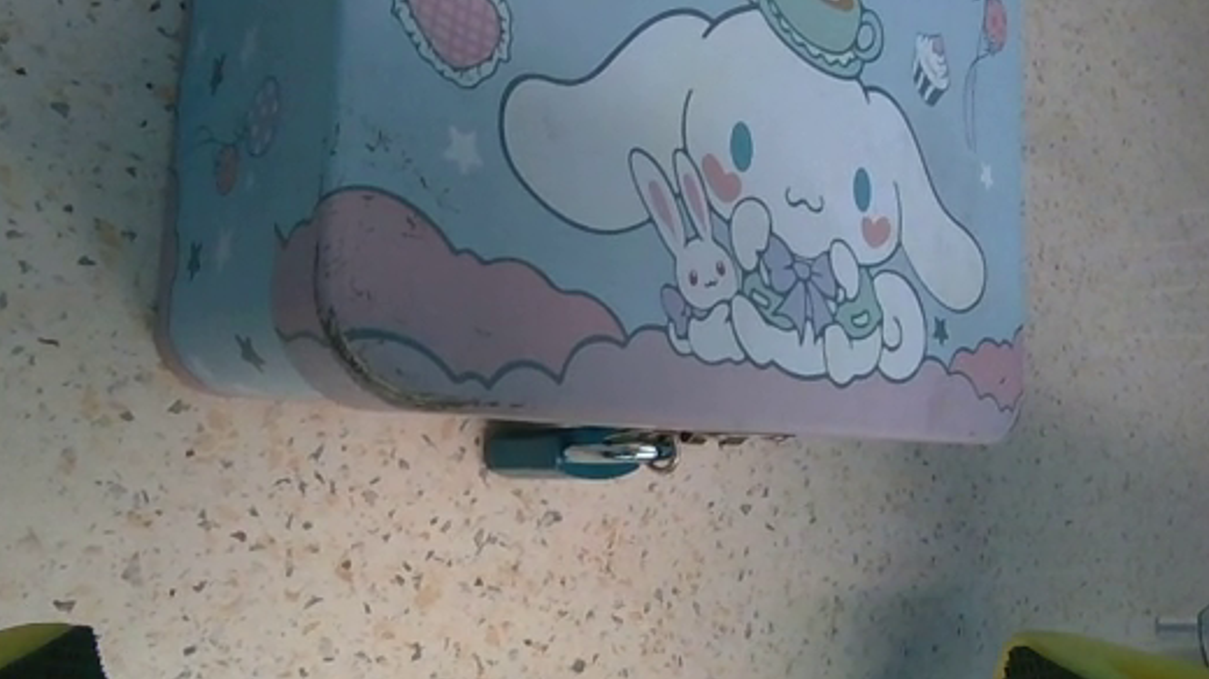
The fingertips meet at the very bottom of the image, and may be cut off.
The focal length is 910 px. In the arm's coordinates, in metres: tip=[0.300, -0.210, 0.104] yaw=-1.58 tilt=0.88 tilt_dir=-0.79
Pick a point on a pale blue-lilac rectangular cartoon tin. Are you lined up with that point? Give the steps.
Pale blue-lilac rectangular cartoon tin: at (603, 101)
Spot straight below the gripper: (214, 573)
Error right in the picture ≈ 0.026 m
Error up in the picture ≈ 0.072 m
Picture right, in the arm's axes = (cos(yaw), sin(yaw)) = (cos(-1.58), sin(-1.58)) = (-0.009, -1.000)
Picture up, in the arm's axes = (-sin(yaw), cos(yaw)) = (1.000, -0.009)
Move = error right * picture right + error up * picture up = 0.026 * (-0.009, -1.000) + 0.072 * (1.000, -0.009) = (0.072, -0.027) m
Goal = tip + move = (0.300, -0.210) + (0.072, -0.027) = (0.372, -0.237) m
Length of the move = sqrt(0.072^2 + (-0.027)^2) = 0.077 m
Lined up (within 0.02 m)? 0.077 >= 0.02, so no
